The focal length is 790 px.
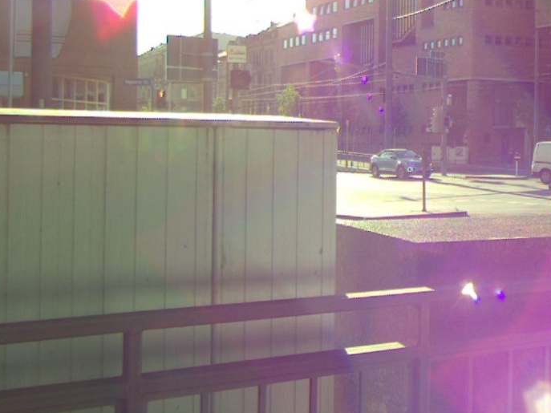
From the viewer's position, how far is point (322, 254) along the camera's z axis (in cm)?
1102

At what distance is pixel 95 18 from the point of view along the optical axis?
91.6 ft

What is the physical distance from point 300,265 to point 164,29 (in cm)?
2415

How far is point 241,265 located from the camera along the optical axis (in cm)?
1018

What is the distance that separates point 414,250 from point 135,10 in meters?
19.7

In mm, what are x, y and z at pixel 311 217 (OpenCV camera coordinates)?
(743, 209, 15652)

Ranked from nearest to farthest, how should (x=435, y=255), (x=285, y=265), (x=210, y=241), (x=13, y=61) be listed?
(x=285, y=265) → (x=435, y=255) → (x=210, y=241) → (x=13, y=61)

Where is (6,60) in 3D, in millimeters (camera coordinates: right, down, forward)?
(-8632, -4630, 27148)

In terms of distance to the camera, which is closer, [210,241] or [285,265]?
[285,265]

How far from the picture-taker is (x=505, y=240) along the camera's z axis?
12259mm

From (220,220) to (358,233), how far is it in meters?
3.30

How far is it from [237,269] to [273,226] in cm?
478

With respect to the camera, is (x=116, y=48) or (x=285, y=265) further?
(x=116, y=48)

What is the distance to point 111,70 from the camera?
28.2m

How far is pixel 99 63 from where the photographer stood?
92.0 ft

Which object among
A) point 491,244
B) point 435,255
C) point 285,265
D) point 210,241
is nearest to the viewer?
point 285,265

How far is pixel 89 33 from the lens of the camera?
27858mm

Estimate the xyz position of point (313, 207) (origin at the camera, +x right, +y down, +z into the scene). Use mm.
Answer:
(951, 21, 19421)

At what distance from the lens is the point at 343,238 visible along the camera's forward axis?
12908 mm

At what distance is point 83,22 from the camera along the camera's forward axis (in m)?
27.8

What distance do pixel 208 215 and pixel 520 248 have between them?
7.97 m

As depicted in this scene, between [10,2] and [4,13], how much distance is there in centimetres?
39

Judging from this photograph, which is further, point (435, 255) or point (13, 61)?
point (13, 61)
